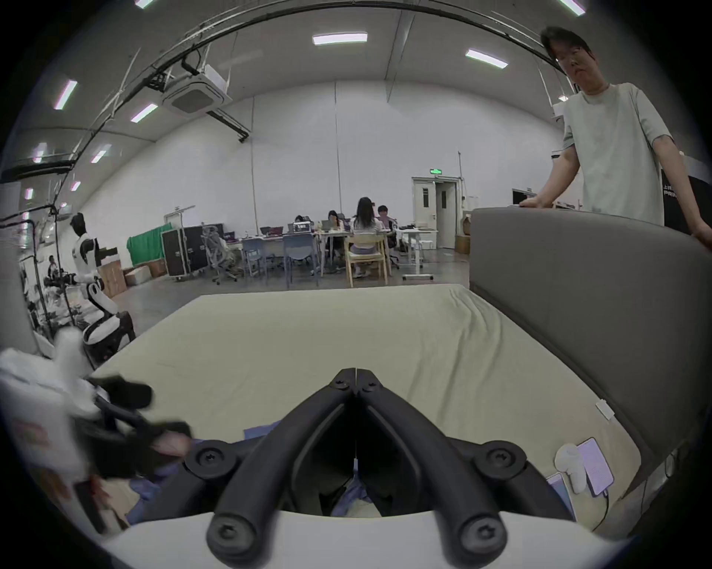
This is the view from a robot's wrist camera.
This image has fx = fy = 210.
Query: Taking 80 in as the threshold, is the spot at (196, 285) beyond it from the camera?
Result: Yes
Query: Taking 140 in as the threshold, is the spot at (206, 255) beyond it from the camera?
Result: Yes
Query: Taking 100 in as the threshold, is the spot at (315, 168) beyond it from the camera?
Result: Yes
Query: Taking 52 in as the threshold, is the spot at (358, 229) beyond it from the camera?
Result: Yes
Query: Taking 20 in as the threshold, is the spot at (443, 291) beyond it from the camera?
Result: Yes
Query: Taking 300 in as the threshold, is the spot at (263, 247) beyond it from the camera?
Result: No
